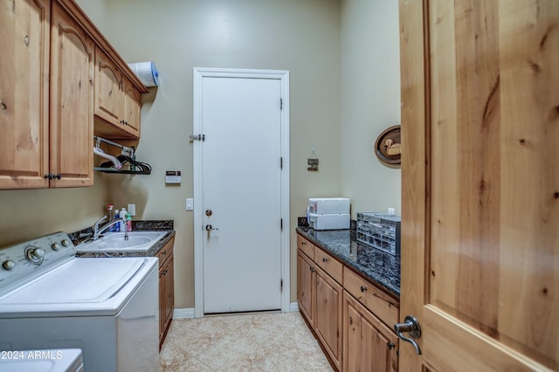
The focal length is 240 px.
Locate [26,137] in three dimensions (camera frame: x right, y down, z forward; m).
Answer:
(-1.12, -0.22, 1.08)

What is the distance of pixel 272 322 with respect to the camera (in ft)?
7.77

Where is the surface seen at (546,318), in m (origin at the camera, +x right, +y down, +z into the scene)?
(0.49, 0.24, 0.45)

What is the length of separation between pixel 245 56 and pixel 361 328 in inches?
101

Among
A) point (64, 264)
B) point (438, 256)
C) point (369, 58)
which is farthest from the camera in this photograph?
point (369, 58)

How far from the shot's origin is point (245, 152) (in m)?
2.51

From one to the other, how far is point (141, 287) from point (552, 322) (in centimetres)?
148

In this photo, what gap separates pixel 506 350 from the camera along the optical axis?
500 millimetres

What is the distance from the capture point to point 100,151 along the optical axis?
1.80 metres

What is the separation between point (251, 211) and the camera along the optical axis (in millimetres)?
2529

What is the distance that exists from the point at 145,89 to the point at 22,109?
57.8 inches

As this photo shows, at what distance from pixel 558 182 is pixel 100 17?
10.6ft

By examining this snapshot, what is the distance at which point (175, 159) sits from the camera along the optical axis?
2463 millimetres

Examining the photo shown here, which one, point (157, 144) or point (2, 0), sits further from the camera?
point (157, 144)

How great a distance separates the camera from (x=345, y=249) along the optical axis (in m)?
1.64

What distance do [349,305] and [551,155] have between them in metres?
1.29

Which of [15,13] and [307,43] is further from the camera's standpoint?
[307,43]

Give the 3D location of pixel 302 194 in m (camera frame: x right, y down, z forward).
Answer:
(0.25, 0.09, 2.63)

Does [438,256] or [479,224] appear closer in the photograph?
[479,224]

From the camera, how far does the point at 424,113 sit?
28.3 inches

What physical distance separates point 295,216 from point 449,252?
78.1 inches

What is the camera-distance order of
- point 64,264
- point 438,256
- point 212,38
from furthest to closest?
point 212,38 > point 64,264 > point 438,256

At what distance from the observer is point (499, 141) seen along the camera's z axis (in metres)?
0.53
